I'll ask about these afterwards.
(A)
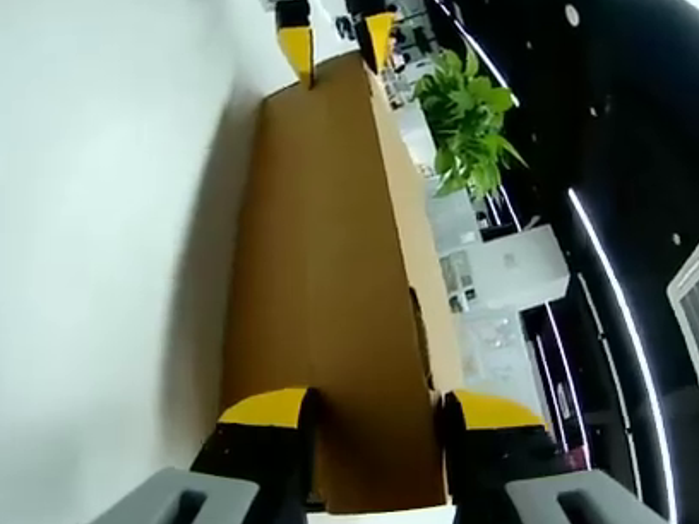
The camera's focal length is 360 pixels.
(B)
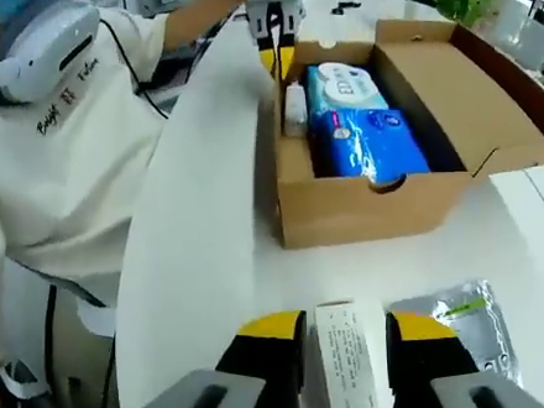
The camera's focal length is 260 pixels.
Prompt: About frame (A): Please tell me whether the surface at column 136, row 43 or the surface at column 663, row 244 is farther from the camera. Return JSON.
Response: {"value": "surface at column 663, row 244"}

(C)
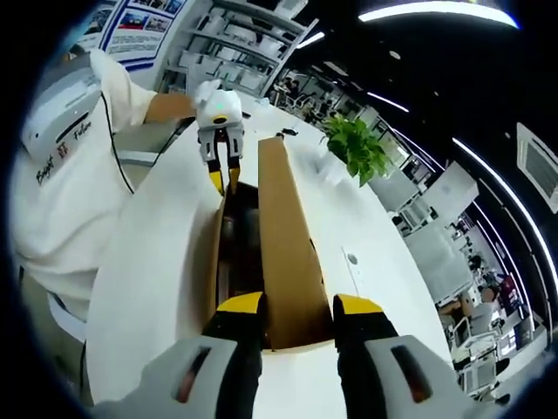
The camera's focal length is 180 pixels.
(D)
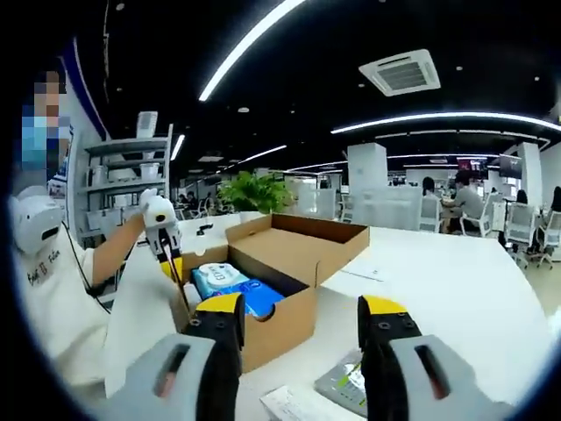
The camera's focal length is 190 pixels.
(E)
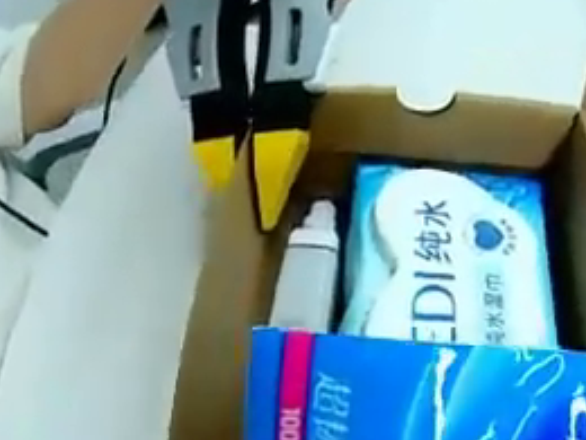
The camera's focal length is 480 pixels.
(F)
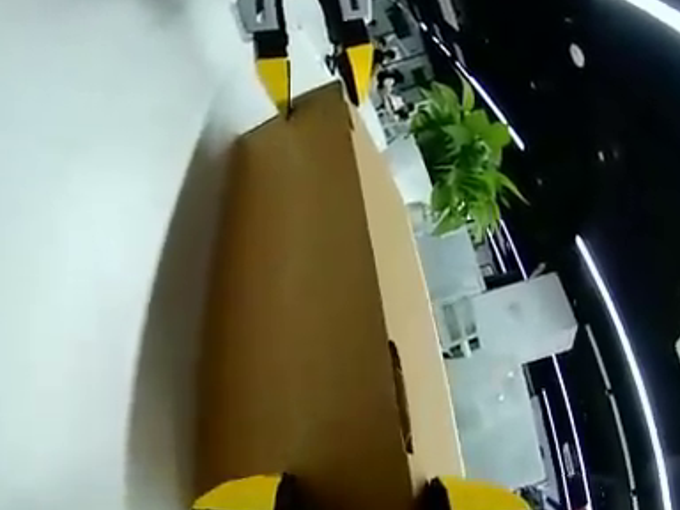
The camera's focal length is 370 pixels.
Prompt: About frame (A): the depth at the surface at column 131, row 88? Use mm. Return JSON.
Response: {"value_mm": 132}

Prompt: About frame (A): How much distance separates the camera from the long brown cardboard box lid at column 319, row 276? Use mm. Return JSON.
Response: {"value_mm": 150}

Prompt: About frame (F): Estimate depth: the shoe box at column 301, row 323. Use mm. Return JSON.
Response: {"value_mm": 152}

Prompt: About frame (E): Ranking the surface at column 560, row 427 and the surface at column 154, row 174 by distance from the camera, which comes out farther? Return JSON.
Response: {"value": "surface at column 154, row 174"}

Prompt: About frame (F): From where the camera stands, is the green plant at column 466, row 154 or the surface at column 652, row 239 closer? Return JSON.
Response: {"value": "green plant at column 466, row 154"}

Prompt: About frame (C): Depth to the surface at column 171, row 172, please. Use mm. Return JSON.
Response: {"value_mm": 384}

